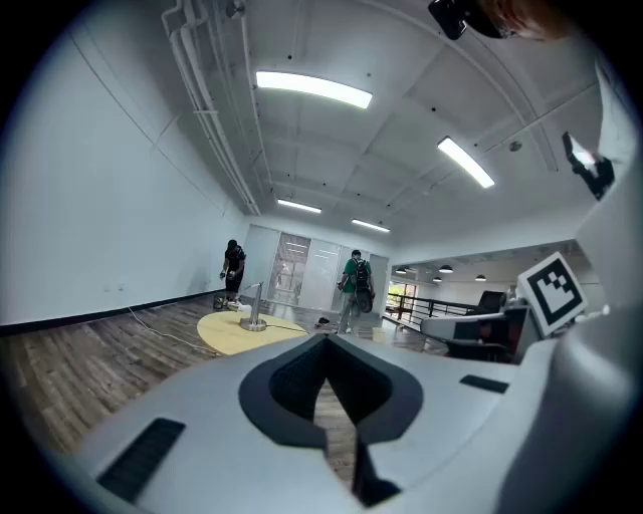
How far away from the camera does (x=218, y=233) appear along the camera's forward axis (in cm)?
342.7

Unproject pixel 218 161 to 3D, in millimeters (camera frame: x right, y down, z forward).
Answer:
(-2311, -2122, 2583)

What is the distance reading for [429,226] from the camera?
13.483ft

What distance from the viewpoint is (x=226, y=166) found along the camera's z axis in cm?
238.7

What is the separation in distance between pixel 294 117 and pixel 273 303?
488.1cm

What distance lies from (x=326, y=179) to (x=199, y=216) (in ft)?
10.92

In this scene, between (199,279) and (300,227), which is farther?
(300,227)

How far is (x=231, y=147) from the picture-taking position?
8.311 ft

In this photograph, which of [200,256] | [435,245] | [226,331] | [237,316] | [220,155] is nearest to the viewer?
[226,331]

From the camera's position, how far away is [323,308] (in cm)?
509.6

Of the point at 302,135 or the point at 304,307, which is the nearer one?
the point at 302,135

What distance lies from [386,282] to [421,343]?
117.44 inches

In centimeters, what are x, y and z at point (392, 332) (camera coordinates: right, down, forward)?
(177.0, 195.7, 351.4)

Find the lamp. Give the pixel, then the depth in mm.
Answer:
(254, 306), 770 mm

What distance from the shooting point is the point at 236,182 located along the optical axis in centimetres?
292.0

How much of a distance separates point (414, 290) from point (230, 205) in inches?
312.18

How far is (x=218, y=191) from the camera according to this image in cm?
296.2

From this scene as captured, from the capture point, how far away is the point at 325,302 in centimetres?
513.0
